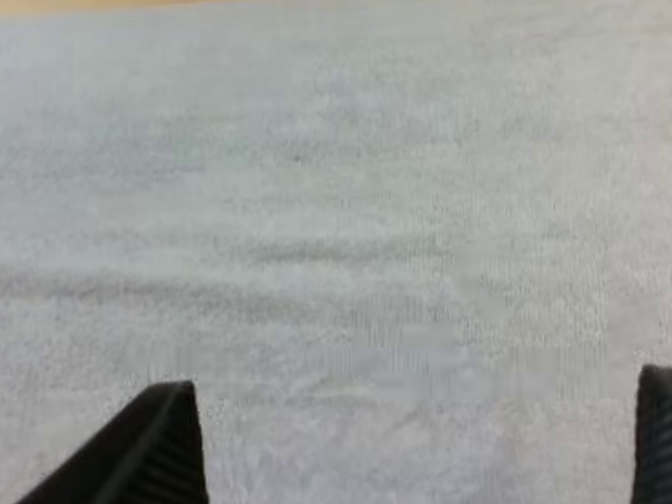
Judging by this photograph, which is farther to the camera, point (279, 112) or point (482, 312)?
point (279, 112)

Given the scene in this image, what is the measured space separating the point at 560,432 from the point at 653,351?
5.8 cm

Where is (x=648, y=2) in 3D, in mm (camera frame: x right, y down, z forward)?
(197, -158, 610)

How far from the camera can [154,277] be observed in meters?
0.504

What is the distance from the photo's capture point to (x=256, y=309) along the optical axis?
474mm

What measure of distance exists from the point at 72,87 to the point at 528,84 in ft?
0.992

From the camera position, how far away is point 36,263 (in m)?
0.530

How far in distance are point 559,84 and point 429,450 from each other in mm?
262

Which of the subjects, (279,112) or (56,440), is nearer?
(56,440)

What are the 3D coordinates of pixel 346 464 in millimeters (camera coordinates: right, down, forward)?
(4, 87, 401)

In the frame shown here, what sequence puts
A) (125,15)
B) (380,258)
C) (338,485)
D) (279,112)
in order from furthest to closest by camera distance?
1. (125,15)
2. (279,112)
3. (380,258)
4. (338,485)

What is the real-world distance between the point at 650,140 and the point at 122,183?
29.6cm

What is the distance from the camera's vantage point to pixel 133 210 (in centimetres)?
54.8

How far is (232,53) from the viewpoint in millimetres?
653

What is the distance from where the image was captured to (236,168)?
1.836 feet

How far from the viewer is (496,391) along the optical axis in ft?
1.358

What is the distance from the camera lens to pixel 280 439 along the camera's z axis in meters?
0.416

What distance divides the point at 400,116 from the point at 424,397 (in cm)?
20.8

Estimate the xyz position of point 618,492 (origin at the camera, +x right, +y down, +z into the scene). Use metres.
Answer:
(0.107, 0.091, 0.370)

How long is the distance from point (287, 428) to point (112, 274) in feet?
0.483

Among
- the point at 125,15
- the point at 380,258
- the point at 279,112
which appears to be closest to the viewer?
the point at 380,258

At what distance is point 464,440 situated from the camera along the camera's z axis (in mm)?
399

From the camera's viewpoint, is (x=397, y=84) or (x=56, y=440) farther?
(x=397, y=84)
